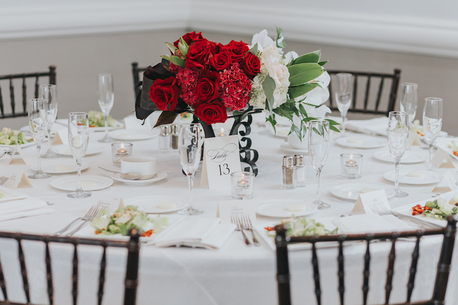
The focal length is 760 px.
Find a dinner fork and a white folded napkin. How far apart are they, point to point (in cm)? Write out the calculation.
Dinner fork: at (414, 220), depth ≈ 173.8 cm
White folded napkin: at (196, 233), depth ≈ 161.4 cm
Difference in the image plane ≈ 49.5 cm
Depth difference = 173.8 − 161.4 = 12.4 cm
Total distance = √(difference in the image plane² + depth difference²) = √(49.5² + 12.4²) = 51.0 cm
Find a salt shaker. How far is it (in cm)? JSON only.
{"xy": [287, 173], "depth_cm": 199.2}
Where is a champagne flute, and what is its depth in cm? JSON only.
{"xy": [190, 159], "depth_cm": 175.8}
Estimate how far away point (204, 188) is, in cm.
201.2
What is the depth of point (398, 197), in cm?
194.7
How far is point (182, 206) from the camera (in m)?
1.831
